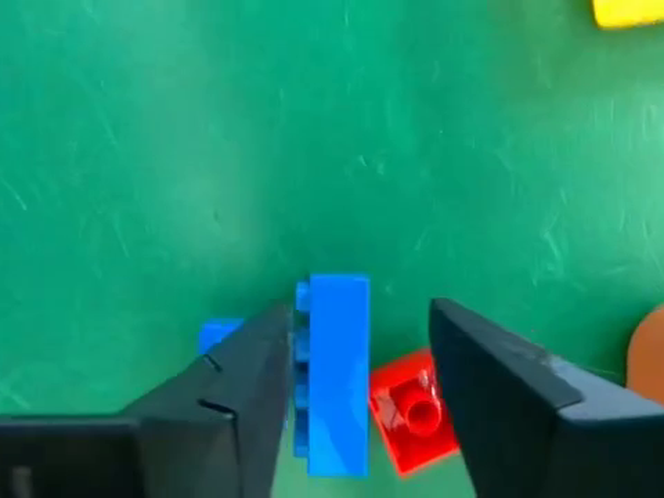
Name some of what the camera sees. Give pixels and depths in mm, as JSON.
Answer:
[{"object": "blue brick", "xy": [332, 376], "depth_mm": 115}, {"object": "red brick", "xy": [412, 410], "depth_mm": 158}]

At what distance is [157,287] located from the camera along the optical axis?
17.1cm

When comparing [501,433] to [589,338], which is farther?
[589,338]

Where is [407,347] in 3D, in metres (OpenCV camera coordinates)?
(0.030, 0.039, 0.178)

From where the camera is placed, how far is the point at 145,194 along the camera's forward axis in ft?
0.563

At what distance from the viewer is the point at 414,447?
0.520ft

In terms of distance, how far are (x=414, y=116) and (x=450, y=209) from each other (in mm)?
40

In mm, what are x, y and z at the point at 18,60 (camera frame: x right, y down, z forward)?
(-120, -72, 170)

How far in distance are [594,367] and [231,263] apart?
153 mm

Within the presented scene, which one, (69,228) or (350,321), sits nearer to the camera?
(350,321)

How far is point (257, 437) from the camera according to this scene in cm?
7.3

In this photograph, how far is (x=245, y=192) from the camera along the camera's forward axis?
0.175 metres

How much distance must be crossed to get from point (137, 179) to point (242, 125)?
45mm

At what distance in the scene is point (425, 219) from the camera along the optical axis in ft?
0.592

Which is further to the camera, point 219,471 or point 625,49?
point 625,49

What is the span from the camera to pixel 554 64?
18.5 cm

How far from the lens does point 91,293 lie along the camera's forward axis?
0.556 feet
